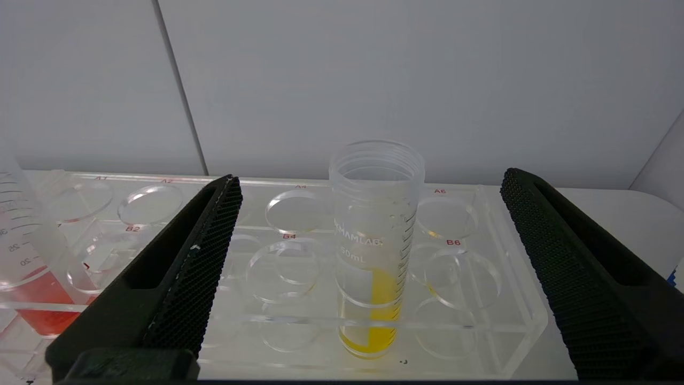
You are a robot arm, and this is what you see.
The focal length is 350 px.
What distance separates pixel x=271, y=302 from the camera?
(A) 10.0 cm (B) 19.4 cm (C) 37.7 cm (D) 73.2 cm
B
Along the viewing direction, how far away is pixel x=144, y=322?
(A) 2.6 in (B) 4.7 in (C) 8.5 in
A
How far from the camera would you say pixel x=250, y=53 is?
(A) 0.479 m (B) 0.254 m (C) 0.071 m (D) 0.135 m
B
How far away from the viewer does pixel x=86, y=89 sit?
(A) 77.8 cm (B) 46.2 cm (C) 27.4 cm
C
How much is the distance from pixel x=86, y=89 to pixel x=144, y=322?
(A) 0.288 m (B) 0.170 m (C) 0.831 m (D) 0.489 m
A
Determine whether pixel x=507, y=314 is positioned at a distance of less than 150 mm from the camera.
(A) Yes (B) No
B
